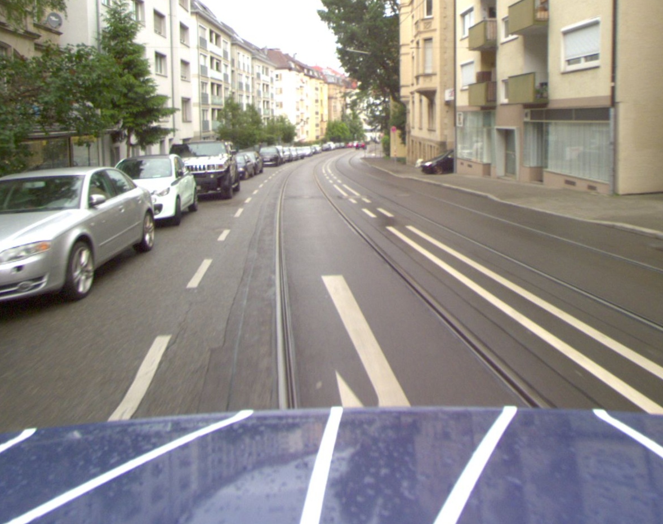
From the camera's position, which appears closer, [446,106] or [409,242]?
[409,242]

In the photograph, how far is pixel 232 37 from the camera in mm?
59831

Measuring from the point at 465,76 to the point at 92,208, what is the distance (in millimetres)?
23121

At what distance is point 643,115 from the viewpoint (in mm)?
13072

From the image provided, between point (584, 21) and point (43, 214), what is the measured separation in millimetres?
14911

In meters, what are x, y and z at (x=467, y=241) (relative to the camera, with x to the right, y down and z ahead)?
(2.34, -0.38, 8.89)

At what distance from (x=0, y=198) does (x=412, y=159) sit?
38457mm

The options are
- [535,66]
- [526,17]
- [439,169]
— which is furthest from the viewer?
[439,169]

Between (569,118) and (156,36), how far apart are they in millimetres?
27319

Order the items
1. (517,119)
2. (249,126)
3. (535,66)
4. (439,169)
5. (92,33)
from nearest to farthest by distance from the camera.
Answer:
1. (535,66)
2. (517,119)
3. (92,33)
4. (439,169)
5. (249,126)

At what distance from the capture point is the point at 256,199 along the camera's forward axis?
55.6 ft

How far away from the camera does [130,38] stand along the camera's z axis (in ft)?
76.7

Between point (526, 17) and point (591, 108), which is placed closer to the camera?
point (591, 108)

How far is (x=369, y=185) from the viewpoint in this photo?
69.4 ft

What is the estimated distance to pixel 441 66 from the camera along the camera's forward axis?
29.4m

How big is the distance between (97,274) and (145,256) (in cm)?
188

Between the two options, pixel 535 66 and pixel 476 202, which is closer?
pixel 476 202

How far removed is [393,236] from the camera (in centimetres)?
935

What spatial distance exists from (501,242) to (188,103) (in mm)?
36803

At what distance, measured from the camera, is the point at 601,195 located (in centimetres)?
1447

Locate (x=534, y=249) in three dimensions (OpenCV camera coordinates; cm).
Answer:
(322, -22, 821)

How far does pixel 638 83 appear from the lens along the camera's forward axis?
12.8 metres

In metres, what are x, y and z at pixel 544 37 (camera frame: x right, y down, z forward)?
(8.09, -8.37, 17.93)
